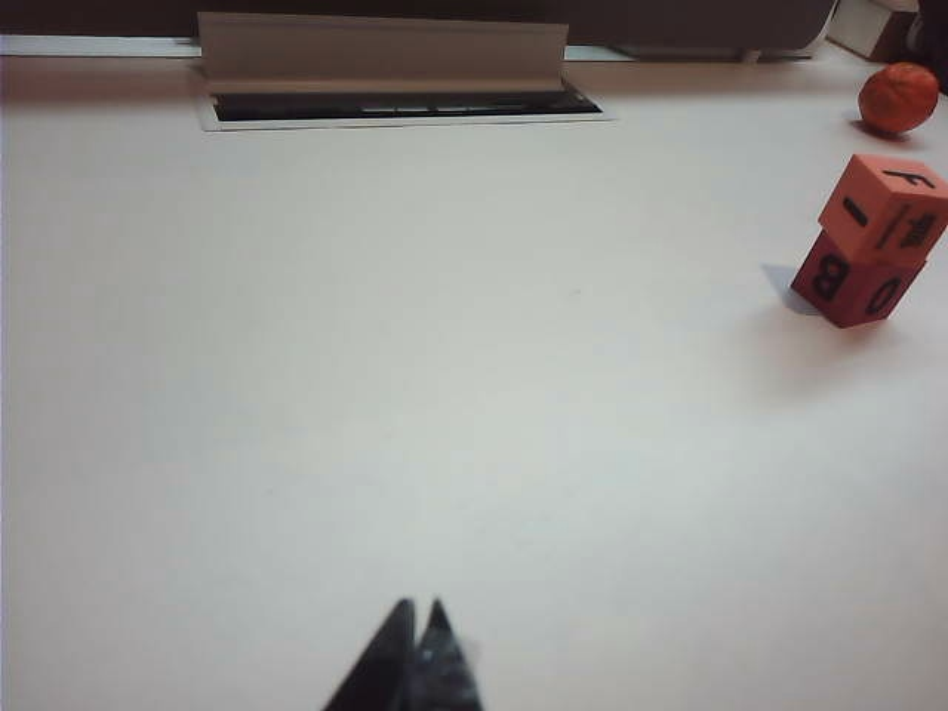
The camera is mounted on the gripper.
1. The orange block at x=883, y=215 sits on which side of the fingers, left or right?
Right
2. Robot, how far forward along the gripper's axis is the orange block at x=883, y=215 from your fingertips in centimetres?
34 cm
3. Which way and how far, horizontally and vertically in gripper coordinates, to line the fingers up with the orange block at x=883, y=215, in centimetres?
25 cm right; 5 cm down
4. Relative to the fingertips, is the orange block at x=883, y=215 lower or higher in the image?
Higher
